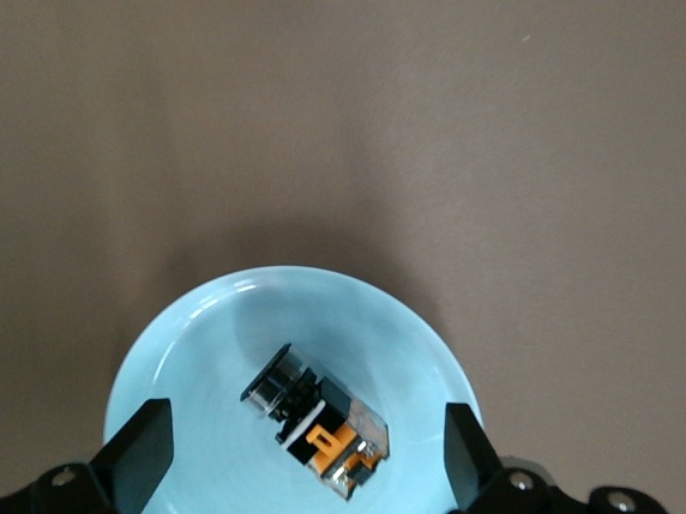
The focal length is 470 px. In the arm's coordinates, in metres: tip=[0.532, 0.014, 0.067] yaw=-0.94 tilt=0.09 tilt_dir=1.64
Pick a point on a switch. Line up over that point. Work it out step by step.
Switch: pixel (317, 423)
Going straight down, the gripper lands at: (330, 355)
Error right in the image ≈ -0.003 m
Error up in the image ≈ -0.021 m
Image right, in the arm's axes = (cos(yaw), sin(yaw)) = (cos(-0.94), sin(-0.94)) = (0.590, -0.808)
Image up, in the arm's axes = (-sin(yaw), cos(yaw)) = (0.808, 0.590)
Move = error right × image right + error up × image up = -0.003 × (0.590, -0.808) + (-0.021) × (0.808, 0.590) = (-0.019, -0.010) m
Target = tip + move = (0.532, 0.014) + (-0.019, -0.010) = (0.513, 0.004) m
Distance to move = √((-0.019)² + (-0.010)²) = 0.021 m
Lined up before moving (within 0.02 m)? 0.021 ≥ 0.02, so no
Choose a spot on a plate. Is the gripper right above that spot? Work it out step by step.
Plate: pixel (186, 364)
Going straight down, the gripper lands at: (330, 355)
Error right in the image ≈ -0.074 m
Error up in the image ≈ -0.006 m
Image right, in the arm's axes = (cos(yaw), sin(yaw)) = (cos(-0.94), sin(-0.94)) = (0.590, -0.808)
Image up, in the arm's axes = (-sin(yaw), cos(yaw)) = (0.808, 0.590)
Move = error right × image right + error up × image up = -0.074 × (0.590, -0.808) + (-0.006) × (0.808, 0.590) = (-0.049, 0.056) m
Target = tip + move = (0.532, 0.014) + (-0.049, 0.056) = (0.483, 0.070) m
Distance to move = √((-0.049)² + 0.056²) = 0.074 m
Lined up (within 0.02 m)? 0.074 ≥ 0.02, so no
